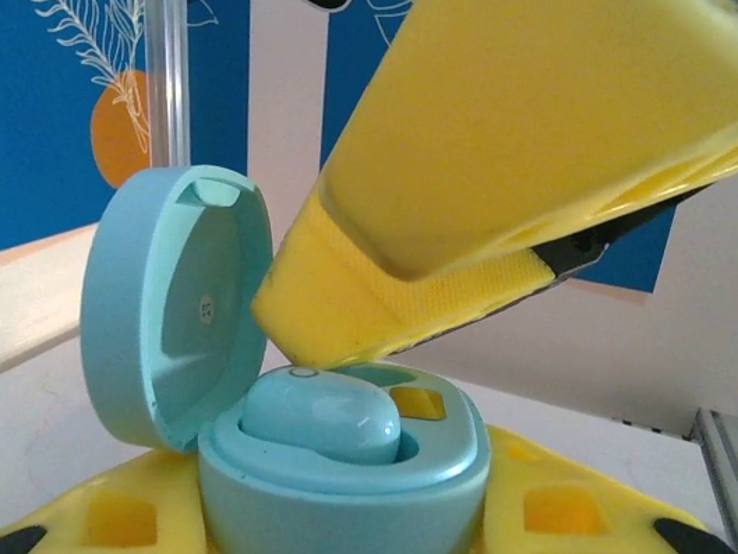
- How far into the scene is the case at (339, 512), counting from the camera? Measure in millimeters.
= 57
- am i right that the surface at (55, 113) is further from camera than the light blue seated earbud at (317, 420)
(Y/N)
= Y
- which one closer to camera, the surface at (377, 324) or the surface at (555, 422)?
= surface at (377, 324)
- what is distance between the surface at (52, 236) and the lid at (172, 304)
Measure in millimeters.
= 659
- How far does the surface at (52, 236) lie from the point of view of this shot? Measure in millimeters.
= 634
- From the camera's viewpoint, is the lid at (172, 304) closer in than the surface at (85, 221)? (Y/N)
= Y
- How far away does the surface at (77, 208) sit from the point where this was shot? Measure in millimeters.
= 662
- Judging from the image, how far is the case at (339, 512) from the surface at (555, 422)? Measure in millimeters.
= 588
